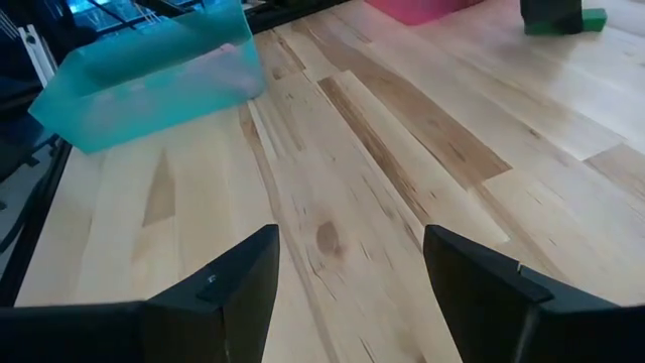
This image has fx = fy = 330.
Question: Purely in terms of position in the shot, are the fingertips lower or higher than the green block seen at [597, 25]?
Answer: In the shot, the fingertips appear lower than the green block seen at [597, 25].

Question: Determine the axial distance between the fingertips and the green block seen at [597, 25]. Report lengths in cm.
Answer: 29.8 cm from the fingertips.

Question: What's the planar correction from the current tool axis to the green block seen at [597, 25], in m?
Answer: It's 0.281 m to the right and 0.091 m up.

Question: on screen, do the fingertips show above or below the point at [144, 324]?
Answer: In the photo, the fingertips are above the point at [144, 324].

